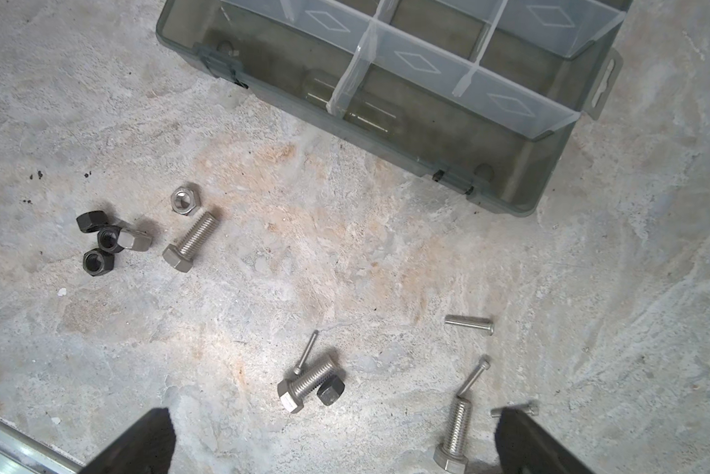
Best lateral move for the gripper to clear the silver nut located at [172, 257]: right.
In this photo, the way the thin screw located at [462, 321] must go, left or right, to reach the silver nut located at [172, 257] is left.
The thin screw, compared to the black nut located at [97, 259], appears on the right side in the image.
